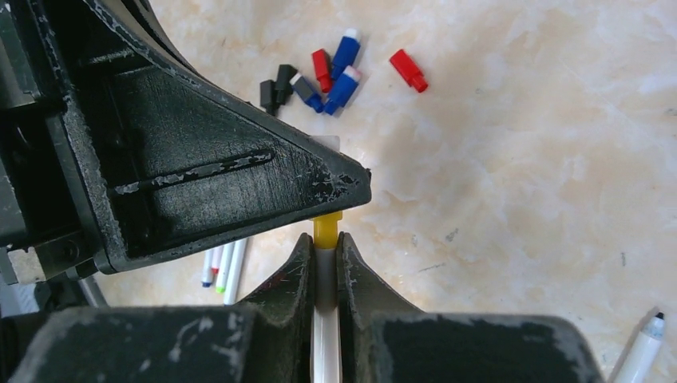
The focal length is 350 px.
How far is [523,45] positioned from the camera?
0.220 meters

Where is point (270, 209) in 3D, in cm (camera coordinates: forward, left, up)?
(11.6, 2.3, -0.5)

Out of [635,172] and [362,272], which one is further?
[635,172]

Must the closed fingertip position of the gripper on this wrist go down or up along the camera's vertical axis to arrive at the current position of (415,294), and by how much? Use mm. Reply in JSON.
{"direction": "down", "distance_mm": 48}

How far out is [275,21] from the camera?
32.0 centimetres

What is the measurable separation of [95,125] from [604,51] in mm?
255

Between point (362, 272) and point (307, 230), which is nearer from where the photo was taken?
point (362, 272)

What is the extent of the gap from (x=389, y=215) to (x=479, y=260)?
0.219 feet

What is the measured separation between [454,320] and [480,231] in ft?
0.667

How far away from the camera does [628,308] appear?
0.598 ft

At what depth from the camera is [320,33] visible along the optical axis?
29.5cm

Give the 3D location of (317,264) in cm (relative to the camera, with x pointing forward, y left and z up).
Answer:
(10.6, 0.7, -2.2)

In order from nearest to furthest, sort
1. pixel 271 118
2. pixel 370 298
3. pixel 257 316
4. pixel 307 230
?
pixel 257 316, pixel 370 298, pixel 271 118, pixel 307 230

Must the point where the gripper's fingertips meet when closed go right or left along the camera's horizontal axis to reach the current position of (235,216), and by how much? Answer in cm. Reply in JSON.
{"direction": "left", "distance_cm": 3.0}

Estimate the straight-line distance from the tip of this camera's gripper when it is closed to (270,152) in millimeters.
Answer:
53

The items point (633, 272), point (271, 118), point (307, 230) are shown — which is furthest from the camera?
point (307, 230)

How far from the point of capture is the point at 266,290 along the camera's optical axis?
0.087m

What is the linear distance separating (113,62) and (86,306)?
0.411 m

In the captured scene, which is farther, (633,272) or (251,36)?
(251,36)

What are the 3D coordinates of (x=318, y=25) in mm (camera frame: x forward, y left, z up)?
(296, 18, 145)

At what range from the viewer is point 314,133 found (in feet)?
0.941

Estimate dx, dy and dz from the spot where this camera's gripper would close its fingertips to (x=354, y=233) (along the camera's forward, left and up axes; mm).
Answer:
(111, -16, -9)

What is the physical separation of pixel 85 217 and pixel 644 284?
0.826 feet

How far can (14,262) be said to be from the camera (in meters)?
0.084

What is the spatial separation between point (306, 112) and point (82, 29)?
20.1 centimetres

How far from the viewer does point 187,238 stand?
0.111 metres

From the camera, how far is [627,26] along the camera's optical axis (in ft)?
0.642
